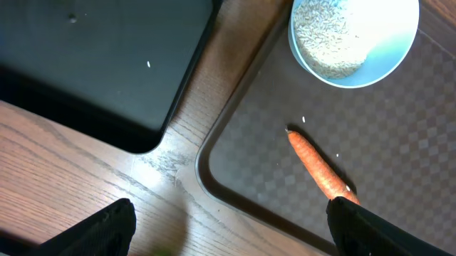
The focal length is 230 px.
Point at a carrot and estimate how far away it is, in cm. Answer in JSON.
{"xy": [331, 184], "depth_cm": 26.2}
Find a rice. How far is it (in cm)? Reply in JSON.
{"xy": [330, 42], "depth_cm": 23.9}
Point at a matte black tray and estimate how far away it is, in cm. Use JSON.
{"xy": [379, 126], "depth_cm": 27.8}
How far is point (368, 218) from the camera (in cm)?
7.2
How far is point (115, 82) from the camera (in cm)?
25.1
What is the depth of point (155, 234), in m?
0.291
